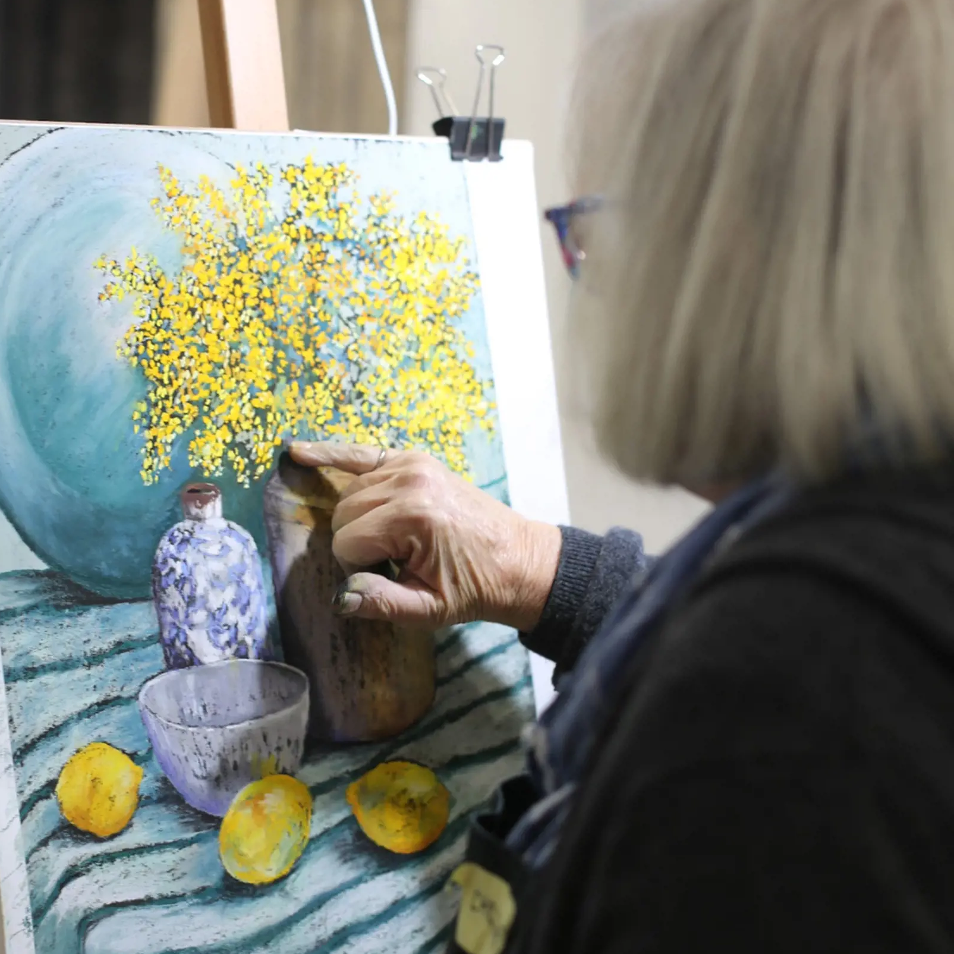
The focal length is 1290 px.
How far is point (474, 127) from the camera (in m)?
1.108
